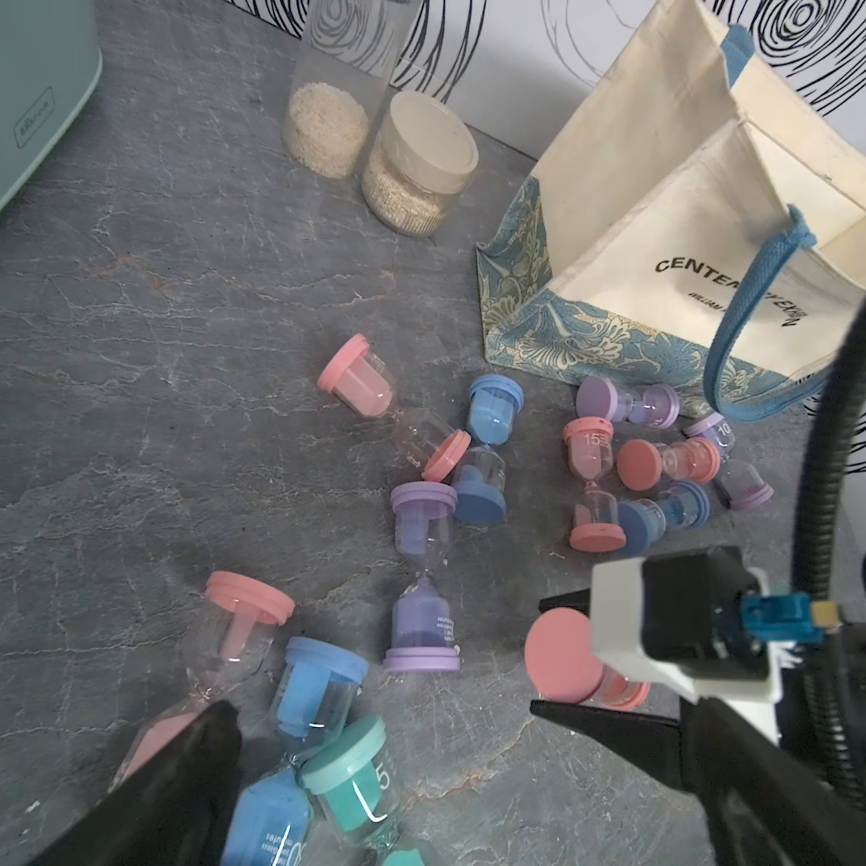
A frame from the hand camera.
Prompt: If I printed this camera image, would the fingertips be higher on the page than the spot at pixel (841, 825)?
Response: yes

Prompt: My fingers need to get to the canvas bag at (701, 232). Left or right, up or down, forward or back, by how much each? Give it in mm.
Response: 162 mm to the right, 56 mm up, 289 mm forward

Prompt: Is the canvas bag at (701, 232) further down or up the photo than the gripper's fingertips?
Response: up

